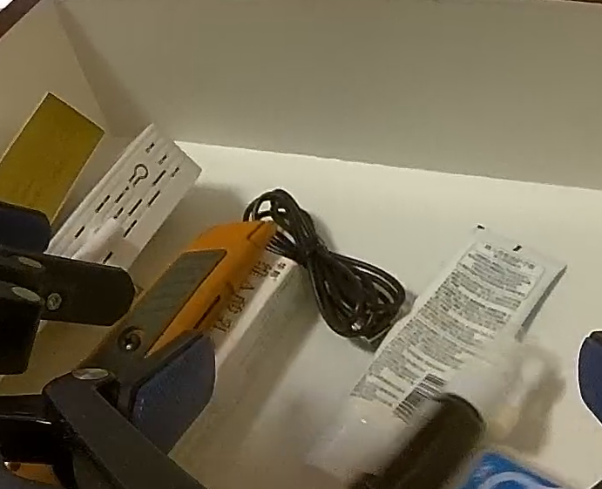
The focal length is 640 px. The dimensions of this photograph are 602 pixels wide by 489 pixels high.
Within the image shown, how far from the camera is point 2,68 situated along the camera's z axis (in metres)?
0.31

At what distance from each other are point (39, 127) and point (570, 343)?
25.3 cm

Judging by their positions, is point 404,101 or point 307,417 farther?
point 404,101

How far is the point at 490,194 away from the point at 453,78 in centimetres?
6.4

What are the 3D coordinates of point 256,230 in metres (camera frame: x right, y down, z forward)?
(-0.019, -0.006, 0.273)

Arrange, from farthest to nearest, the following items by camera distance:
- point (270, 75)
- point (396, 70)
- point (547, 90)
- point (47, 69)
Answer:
point (47, 69) → point (270, 75) → point (396, 70) → point (547, 90)

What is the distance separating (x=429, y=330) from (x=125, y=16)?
21.7 centimetres

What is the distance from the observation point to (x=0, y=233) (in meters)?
0.21

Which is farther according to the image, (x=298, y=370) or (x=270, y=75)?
(x=270, y=75)

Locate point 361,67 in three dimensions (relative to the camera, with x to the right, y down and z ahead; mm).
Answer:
(27, -79, 286)

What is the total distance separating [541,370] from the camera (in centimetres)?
24.4

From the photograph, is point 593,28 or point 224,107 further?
point 224,107

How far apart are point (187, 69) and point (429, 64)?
0.13 m

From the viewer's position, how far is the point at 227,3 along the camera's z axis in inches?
11.22

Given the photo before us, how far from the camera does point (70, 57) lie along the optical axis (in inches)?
13.91

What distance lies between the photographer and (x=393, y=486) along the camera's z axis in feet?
0.68

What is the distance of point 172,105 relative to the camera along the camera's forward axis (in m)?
0.36

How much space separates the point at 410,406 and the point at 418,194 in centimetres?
12.4

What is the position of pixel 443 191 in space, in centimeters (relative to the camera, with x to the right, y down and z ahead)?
(6.9, -2.6, 31.3)

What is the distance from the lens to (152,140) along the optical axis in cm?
29.7

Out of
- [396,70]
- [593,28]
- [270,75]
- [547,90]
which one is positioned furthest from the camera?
[270,75]

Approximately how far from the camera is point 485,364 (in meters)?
0.24

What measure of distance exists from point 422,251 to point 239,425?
11.3 cm
